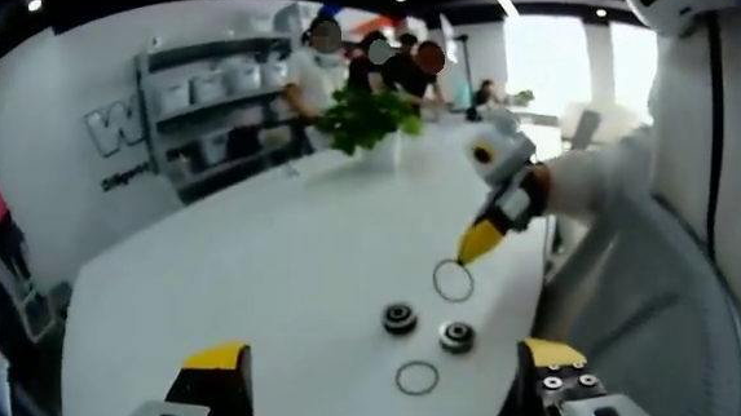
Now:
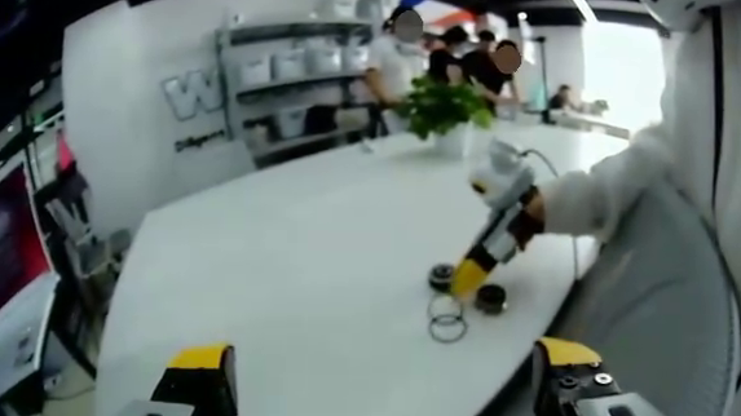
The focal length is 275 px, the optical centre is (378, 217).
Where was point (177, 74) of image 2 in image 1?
[99, 106]
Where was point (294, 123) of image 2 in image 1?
[216, 149]
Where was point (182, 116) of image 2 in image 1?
[107, 152]
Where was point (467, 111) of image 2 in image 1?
[394, 120]
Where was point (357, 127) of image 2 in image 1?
[280, 146]
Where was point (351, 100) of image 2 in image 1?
[272, 118]
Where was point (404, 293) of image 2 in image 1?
[359, 344]
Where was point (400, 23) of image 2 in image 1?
[318, 34]
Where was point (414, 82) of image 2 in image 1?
[335, 94]
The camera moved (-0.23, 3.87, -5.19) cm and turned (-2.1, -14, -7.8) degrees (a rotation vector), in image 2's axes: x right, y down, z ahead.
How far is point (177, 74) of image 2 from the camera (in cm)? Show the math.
Same point in image 1: (99, 106)
Lens distortion: too large to triangulate
Depth by eye ≈ 179.6 cm
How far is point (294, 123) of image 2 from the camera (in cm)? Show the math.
Same point in image 1: (216, 149)
Lens distortion: too large to triangulate
Depth by eye ≈ 231.7 cm
